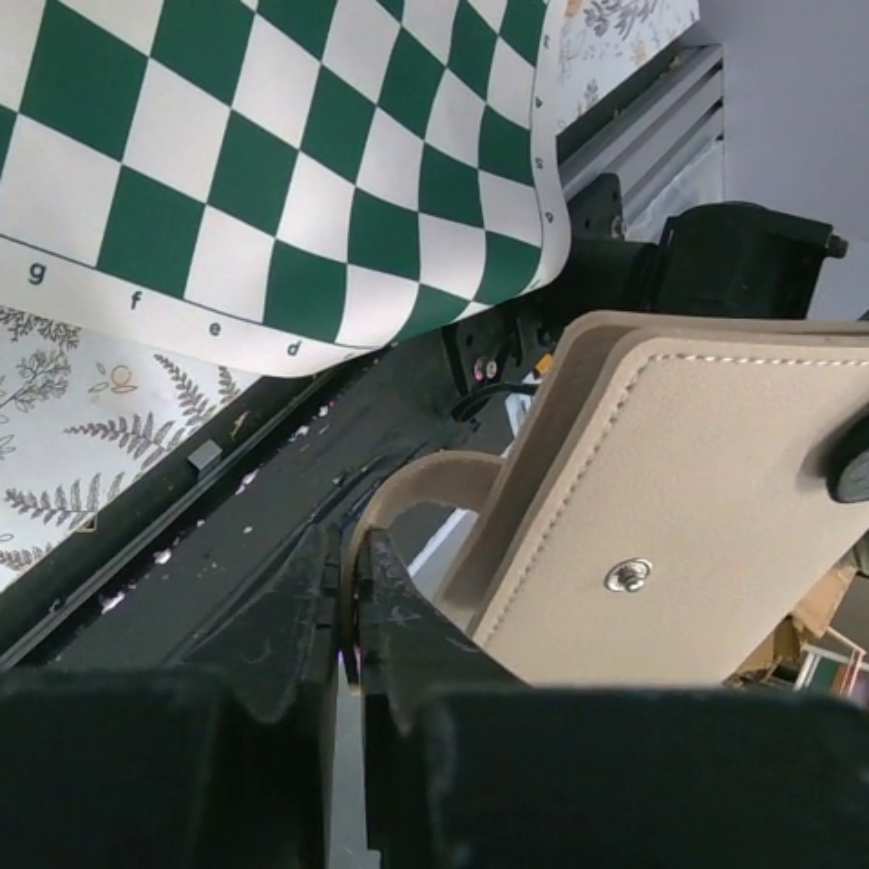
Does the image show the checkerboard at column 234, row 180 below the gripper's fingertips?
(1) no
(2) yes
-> (1) no
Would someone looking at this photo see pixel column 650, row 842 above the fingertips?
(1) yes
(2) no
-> (2) no
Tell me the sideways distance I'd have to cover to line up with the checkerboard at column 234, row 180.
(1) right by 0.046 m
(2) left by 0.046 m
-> (2) left by 0.046 m
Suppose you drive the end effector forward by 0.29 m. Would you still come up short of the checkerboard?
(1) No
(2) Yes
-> (1) No
